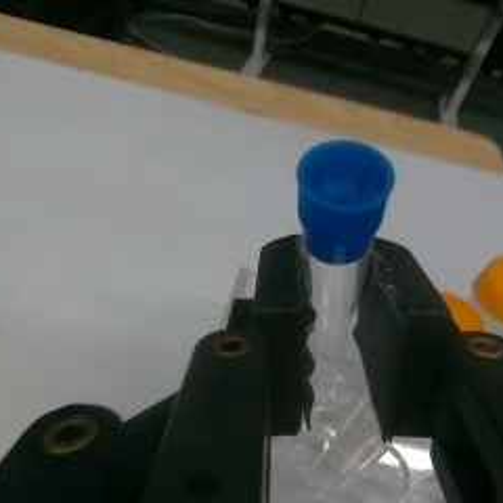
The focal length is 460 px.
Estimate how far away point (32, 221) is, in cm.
27.1
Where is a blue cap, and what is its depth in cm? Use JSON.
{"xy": [344, 170], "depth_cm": 6.6}
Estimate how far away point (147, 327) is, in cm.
23.9
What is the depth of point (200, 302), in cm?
25.6
